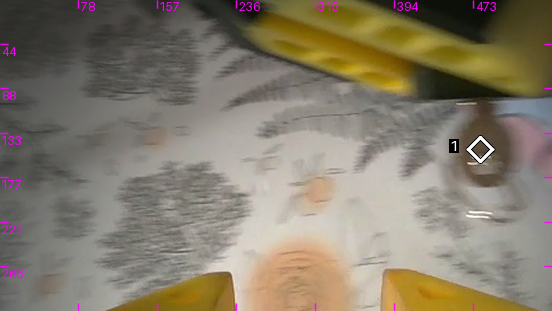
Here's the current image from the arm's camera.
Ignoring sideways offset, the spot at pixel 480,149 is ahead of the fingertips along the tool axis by 3.9 inches.
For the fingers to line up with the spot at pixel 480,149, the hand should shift 2.8 inches right.
